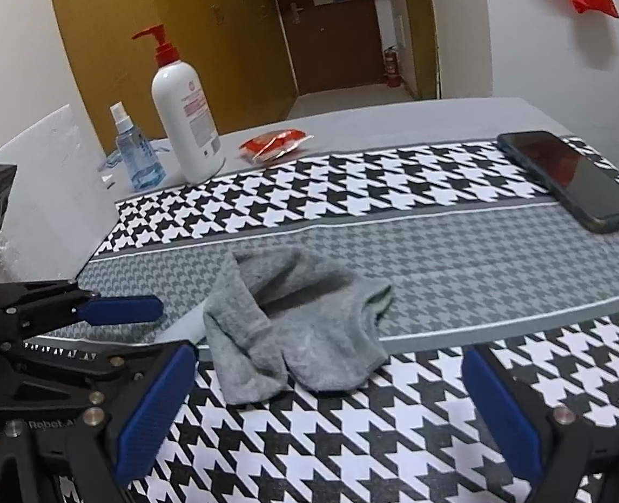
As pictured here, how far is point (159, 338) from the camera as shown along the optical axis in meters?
0.192

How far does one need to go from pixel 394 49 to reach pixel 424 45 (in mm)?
1036

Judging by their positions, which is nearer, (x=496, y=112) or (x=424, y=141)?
(x=424, y=141)

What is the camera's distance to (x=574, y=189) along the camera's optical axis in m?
0.202

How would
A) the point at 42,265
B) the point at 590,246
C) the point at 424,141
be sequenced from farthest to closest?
the point at 424,141
the point at 42,265
the point at 590,246

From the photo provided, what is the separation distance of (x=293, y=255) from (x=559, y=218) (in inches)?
7.96

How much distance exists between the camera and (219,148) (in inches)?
15.53

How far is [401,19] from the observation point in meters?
2.389

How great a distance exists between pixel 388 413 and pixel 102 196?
0.372 metres

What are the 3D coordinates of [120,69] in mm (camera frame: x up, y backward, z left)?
(839, -1183, 893)

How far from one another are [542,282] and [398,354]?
10.2 centimetres

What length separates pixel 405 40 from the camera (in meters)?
2.454

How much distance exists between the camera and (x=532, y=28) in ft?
2.651

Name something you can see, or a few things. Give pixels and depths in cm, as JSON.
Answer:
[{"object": "crumpled grey sock", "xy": [295, 321], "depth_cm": 18.1}, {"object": "dark phone", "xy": [570, 178], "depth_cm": 21.4}]

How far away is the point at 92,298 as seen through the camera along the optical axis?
0.180 meters

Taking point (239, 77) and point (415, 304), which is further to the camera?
point (239, 77)

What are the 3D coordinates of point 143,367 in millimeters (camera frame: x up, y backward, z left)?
(-56, -141, 82)

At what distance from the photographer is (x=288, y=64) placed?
3267mm
